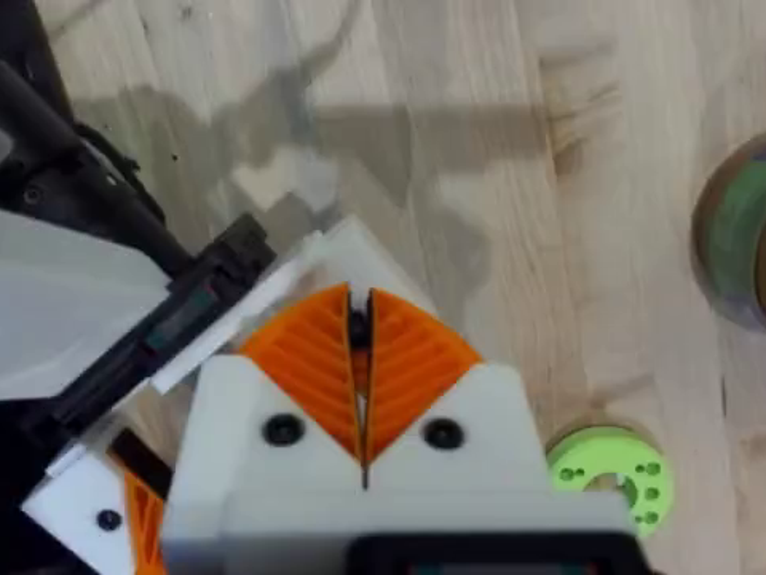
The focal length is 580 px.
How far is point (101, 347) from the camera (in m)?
0.192
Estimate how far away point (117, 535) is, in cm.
23.6
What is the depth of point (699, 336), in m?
0.392
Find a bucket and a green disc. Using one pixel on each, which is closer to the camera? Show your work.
Bucket: pixel (765, 186), depth ≈ 30.8 cm
Green disc: pixel (602, 452), depth ≈ 39.1 cm
Comparison: 30.8 < 39.1
Closer: bucket
